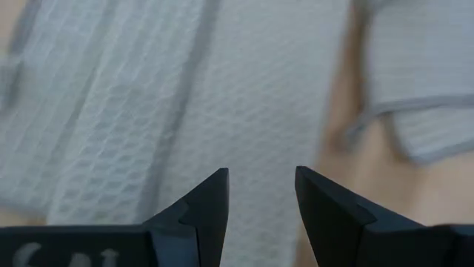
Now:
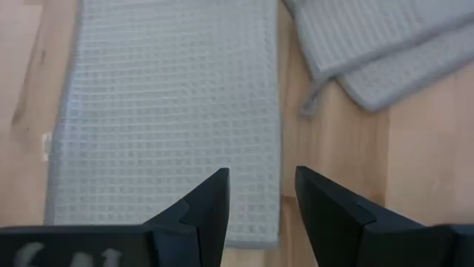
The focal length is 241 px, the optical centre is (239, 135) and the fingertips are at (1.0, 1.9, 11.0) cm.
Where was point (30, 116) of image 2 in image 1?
out of view
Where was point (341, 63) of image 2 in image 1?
[401, 100]
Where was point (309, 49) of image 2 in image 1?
[371, 72]
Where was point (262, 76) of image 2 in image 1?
[316, 87]
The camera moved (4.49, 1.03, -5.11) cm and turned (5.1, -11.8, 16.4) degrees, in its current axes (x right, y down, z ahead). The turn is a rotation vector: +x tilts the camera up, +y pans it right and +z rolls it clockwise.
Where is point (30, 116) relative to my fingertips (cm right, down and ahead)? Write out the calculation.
Same point in image 1: out of view, so can't triangulate
Depth by eye ~ 20.4 cm
Right of the camera ~ -17.9 cm
Down from the camera ~ -1.7 cm
Offset = (right, down, depth) - fingertips = (-17.9, -1.7, 20.4) - (1.0, 1.9, 11.0) = (-18.9, -3.6, 9.4) cm
Between the fingers? no
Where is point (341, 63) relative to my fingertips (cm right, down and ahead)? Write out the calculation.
Same point in image 1: (401, 100)
Lens distortion: small
With the camera's turn undone = (401, 100) rotated by (-5.1, 11.8, -16.4) degrees = (463, 58)
Parallax in x = 463 - 341 = 122 px
Pixels from centre = 463 - 239 = 224 px
Depth = (focal length * move right - pixels from centre * move ahead) / parallax = (241 * 4.49 - 224 * (-5.11)) / 122 = (1082.09 - (-1144.64)) / 122 = 2226.73 / 122 = 18.3 cm
Right of the camera = (x - centre x) * depth / focal length = (341 - 239) * 18.3 / 241 = 7.7 cm
Down from the camera = (y - centre y) * depth / focal length = (63 - 135) * 18.3 / 241 = -5.5 cm
Offset = (right, down, depth) - fingertips = (7.7, -5.5, 18.3) - (1.0, 1.9, 11.0) = (6.7, -7.4, 7.3) cm
Between the fingers? no
